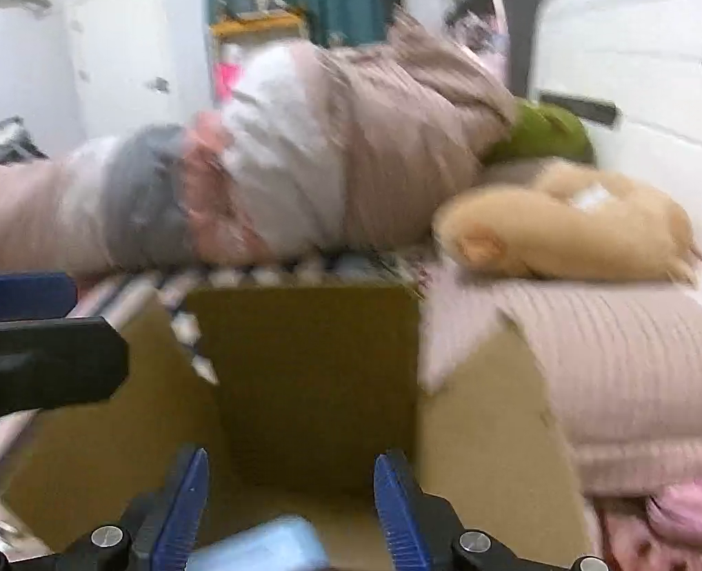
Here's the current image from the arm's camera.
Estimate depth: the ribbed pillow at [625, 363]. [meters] Looks like 0.271m.
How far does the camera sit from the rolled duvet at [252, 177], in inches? About 22.7in from the camera.
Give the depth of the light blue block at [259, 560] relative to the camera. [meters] Depth: 0.161m.
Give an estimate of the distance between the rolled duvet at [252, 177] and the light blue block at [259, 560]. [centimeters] It comes to 51.0cm.
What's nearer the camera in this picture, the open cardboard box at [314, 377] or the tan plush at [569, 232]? Looks like the open cardboard box.
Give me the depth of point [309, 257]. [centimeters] About 70.4cm.
